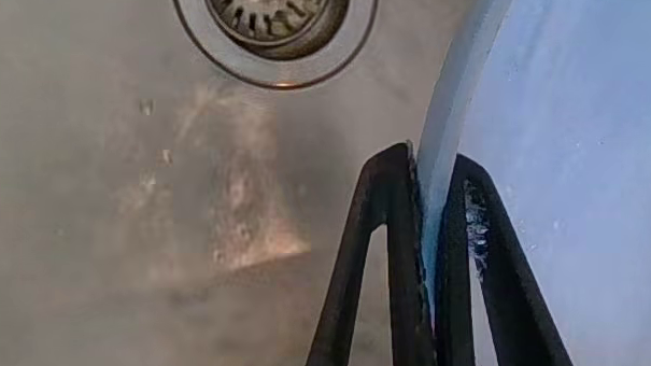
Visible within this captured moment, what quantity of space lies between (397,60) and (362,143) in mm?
56

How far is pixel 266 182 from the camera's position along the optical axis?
0.40 m

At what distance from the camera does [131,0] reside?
0.37 metres

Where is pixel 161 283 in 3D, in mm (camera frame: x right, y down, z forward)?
(-88, 54, 379)

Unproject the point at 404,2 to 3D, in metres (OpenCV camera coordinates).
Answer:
(0.048, -0.109, 0.427)

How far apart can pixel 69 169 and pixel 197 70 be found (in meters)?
0.09

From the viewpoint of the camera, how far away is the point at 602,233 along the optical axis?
16.9 centimetres

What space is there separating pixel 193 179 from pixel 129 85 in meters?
0.06

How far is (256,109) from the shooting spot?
396 millimetres

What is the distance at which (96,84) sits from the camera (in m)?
0.37

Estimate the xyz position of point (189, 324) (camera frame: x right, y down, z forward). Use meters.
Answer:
(-0.074, 0.078, 0.384)

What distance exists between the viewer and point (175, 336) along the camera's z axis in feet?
1.25

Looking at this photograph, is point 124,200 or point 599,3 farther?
point 124,200

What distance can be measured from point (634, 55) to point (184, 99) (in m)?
0.27

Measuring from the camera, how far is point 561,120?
0.505 ft

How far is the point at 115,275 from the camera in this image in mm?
371

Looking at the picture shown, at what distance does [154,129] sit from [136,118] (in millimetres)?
11

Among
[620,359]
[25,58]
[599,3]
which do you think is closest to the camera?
[599,3]

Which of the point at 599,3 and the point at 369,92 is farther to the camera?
the point at 369,92

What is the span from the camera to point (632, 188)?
6.67 inches

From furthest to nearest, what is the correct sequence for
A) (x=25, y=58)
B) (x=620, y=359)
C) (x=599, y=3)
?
1. (x=25, y=58)
2. (x=620, y=359)
3. (x=599, y=3)

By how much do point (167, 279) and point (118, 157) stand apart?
70 mm
